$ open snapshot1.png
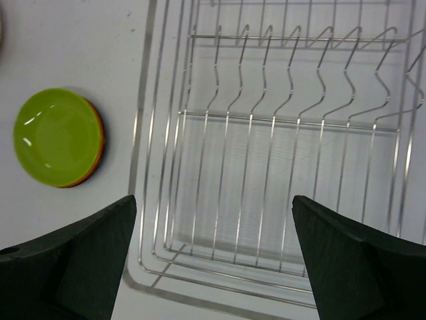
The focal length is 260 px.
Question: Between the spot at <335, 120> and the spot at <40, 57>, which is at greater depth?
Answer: spot at <40, 57>

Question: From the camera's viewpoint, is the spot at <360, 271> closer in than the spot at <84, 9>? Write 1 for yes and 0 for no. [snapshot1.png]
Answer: 1

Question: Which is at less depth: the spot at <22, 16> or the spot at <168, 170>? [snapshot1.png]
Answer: spot at <168, 170>

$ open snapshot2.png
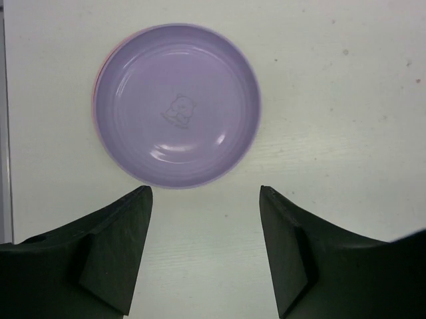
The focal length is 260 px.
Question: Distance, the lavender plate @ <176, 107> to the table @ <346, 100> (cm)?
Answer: 22.9

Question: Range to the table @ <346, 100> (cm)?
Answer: 35.1

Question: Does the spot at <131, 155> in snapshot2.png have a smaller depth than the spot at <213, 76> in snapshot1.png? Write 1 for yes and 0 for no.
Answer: 1

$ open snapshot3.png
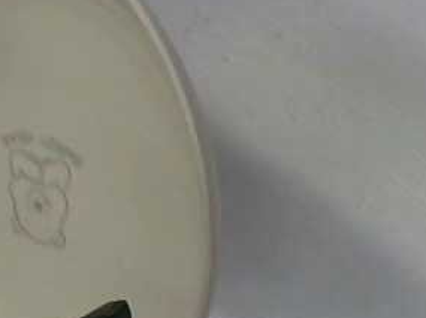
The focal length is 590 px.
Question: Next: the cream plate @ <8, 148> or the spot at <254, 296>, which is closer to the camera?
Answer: cream plate @ <8, 148>

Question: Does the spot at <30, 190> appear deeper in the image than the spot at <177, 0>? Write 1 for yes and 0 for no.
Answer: 0

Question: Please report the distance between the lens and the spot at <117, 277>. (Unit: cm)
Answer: 22.7

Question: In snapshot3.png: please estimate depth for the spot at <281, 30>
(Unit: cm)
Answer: 40.9

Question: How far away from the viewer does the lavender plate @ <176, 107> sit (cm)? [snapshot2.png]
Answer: 34.1

